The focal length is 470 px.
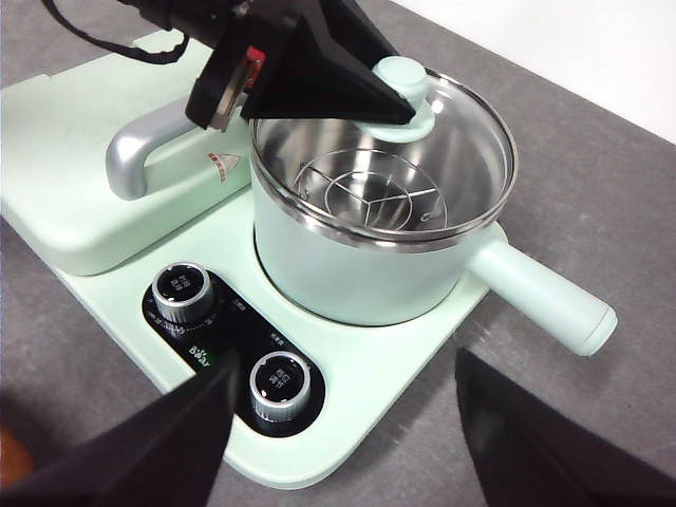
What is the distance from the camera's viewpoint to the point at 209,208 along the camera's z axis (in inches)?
13.65

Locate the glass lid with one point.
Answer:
[465, 127]

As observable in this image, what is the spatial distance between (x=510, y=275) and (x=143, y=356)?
0.214 m

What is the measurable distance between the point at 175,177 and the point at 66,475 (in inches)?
10.58

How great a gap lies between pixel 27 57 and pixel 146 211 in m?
0.362

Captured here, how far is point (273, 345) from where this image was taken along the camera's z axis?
0.287 m

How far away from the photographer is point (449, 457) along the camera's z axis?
1.035 feet

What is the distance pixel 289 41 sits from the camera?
0.690 feet

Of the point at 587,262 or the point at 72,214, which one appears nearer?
the point at 72,214

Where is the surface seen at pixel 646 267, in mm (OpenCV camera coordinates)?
(274, 14, 436)

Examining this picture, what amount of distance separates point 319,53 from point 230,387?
161mm

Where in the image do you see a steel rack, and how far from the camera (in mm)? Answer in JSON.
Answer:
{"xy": [371, 195], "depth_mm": 340}

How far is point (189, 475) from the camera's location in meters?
0.093

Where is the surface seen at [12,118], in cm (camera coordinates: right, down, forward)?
(-23.6, -9.4, 33.7)

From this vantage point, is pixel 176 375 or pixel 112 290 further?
pixel 112 290

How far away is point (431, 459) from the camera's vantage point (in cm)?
31.3

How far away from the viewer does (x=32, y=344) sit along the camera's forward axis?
33.0 cm

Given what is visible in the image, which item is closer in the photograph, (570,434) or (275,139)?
(570,434)

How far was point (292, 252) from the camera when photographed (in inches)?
10.62
